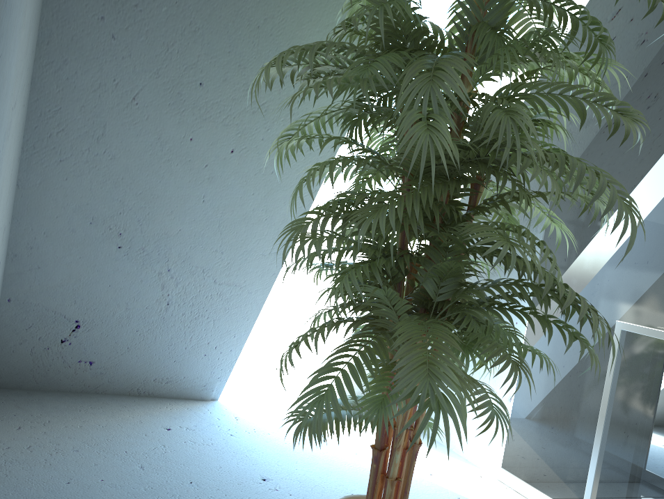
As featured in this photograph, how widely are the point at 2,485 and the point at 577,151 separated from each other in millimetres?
2589

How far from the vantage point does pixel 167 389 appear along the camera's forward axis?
3212 mm

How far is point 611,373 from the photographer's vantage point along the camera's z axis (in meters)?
2.31

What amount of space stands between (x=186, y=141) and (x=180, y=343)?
1134 millimetres

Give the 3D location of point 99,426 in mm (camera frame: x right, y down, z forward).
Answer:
(-1002, 762, 2662)

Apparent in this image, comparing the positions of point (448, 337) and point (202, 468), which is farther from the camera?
point (202, 468)

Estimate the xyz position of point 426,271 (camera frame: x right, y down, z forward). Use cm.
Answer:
(25, 6, 162)

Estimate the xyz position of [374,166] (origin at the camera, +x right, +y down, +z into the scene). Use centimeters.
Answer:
(11, -22, 160)

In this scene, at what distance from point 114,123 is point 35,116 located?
0.26 m

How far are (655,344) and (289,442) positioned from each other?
5.33 ft

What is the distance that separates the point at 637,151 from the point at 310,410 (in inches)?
74.0

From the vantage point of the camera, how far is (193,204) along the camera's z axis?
2.48 m

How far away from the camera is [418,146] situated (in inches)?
48.0

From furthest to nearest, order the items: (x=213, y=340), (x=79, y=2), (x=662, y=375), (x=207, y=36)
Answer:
(x=213, y=340) > (x=662, y=375) > (x=207, y=36) > (x=79, y=2)

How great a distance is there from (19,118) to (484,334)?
4.71 feet

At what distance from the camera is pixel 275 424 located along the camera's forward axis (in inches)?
123

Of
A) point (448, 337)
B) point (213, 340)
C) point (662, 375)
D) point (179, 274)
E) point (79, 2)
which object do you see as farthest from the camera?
point (213, 340)

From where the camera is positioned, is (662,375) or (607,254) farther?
(607,254)

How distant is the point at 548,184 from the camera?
9.39 feet

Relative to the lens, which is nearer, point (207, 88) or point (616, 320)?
point (207, 88)

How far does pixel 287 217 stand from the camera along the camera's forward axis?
2.64m

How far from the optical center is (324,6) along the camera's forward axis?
6.79 ft

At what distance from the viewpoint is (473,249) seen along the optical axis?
154cm
